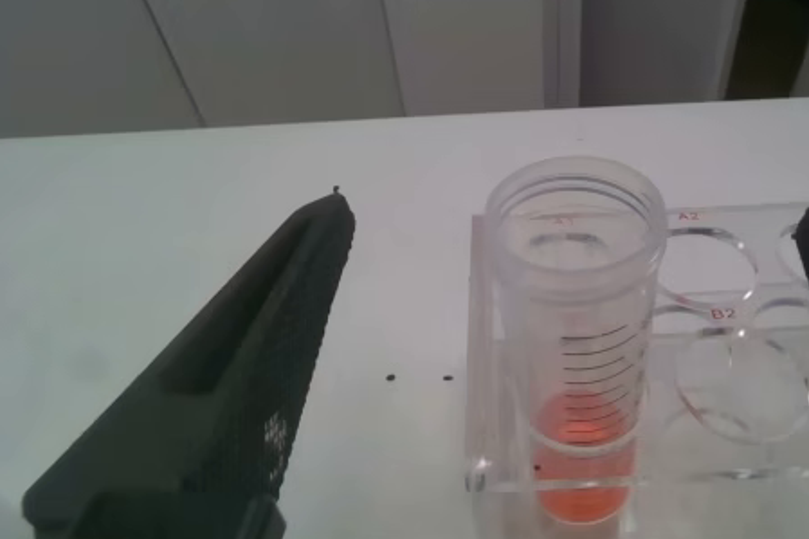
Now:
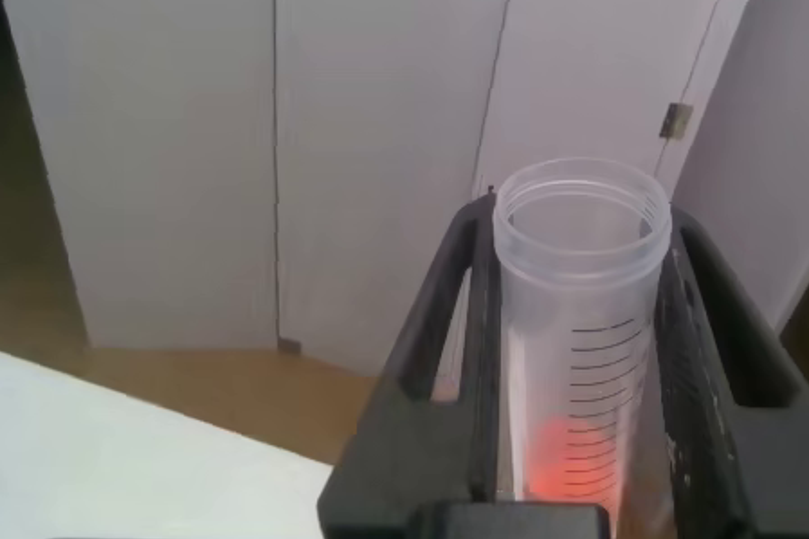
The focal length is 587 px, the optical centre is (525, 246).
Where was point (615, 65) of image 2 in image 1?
out of view
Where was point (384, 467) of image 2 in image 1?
on the gripper
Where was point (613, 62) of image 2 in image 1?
out of view
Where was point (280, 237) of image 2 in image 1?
[194, 99]
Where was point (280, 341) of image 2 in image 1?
hidden
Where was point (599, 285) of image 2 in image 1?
moved
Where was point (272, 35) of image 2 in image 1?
out of view
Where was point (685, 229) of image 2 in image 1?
on the gripper
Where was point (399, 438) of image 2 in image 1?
on the gripper
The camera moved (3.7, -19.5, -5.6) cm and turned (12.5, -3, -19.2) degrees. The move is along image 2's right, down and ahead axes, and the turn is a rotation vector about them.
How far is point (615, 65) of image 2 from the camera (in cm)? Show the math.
In image 1: out of view, so can't triangulate
Depth by eye: about 73.1 cm
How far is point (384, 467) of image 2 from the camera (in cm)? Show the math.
In image 1: it moves with the camera, so can't triangulate
Depth by eye: about 7.0 cm
